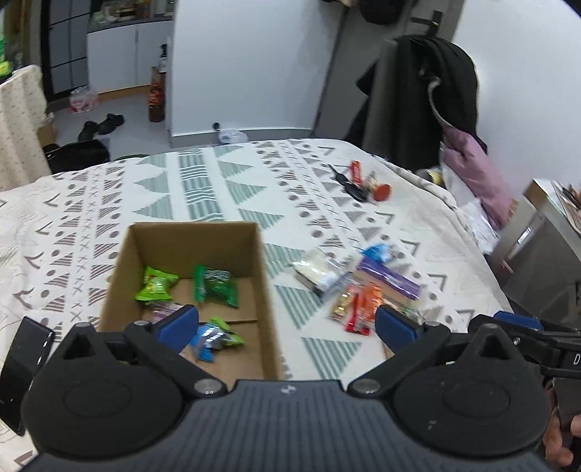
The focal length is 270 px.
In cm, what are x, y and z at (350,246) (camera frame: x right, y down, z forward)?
(10.9, 0.7, 45.4)

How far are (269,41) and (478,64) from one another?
3.515 feet

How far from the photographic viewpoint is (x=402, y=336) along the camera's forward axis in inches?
4.00

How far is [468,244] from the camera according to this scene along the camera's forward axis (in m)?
0.463

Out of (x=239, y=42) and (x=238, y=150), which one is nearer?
(x=238, y=150)

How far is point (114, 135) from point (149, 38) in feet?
3.682

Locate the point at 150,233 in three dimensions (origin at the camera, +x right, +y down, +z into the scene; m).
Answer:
(-0.161, -0.011, 0.289)

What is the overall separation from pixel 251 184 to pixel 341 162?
247 mm

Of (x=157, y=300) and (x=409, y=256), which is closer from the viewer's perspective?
(x=157, y=300)

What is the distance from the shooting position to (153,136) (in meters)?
1.499

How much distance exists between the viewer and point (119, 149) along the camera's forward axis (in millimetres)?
1359

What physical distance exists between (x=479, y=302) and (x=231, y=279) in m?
0.425

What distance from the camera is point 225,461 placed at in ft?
0.121

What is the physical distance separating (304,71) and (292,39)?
233mm

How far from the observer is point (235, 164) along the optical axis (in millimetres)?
566

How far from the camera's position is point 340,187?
0.565 metres

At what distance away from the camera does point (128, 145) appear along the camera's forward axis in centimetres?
139.9

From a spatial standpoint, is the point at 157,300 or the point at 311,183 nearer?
the point at 157,300

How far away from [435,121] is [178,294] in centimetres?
86.3

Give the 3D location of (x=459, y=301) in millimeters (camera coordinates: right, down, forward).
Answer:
(299, 102, 393)

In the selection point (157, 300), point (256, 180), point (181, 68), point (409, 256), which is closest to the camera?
point (157, 300)

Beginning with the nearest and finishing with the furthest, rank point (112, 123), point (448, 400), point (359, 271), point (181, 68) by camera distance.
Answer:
point (448, 400), point (359, 271), point (181, 68), point (112, 123)

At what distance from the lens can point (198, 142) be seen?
4.872 feet
